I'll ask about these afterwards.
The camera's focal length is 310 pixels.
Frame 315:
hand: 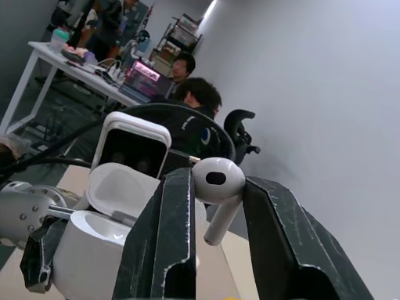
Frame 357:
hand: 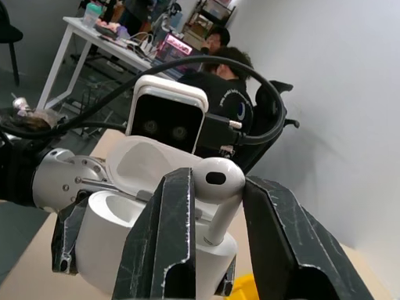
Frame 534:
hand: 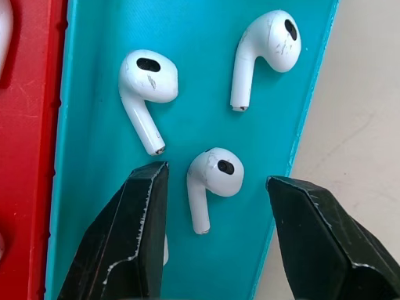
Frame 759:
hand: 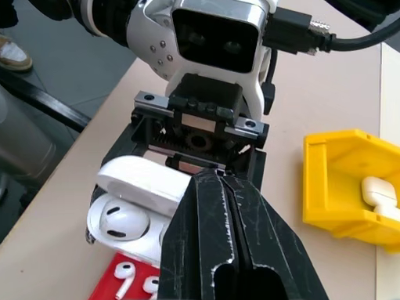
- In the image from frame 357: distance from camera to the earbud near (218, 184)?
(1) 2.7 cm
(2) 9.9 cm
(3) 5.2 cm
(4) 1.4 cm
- (2)
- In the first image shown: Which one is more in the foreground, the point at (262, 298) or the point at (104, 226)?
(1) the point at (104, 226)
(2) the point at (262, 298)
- (2)
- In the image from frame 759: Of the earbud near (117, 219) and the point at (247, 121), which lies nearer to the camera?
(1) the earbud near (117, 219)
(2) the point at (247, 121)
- (1)
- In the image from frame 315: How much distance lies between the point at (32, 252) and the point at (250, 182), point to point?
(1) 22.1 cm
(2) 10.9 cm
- (2)
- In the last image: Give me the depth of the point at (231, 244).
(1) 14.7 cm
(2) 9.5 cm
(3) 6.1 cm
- (3)
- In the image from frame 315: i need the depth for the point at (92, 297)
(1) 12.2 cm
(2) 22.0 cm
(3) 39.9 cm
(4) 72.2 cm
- (1)
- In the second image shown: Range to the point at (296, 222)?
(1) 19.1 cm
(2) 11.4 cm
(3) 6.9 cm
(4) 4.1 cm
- (3)
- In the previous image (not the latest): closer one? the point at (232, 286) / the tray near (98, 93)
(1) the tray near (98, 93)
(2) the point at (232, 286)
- (1)
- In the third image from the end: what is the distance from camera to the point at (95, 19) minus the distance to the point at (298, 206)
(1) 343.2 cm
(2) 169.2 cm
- (2)
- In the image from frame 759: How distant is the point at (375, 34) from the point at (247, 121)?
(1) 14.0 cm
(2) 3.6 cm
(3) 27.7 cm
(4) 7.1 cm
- (4)
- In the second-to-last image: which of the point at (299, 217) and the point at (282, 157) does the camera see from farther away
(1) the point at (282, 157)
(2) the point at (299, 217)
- (1)
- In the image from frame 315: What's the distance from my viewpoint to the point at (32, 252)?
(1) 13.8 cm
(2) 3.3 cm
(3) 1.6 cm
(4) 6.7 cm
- (1)
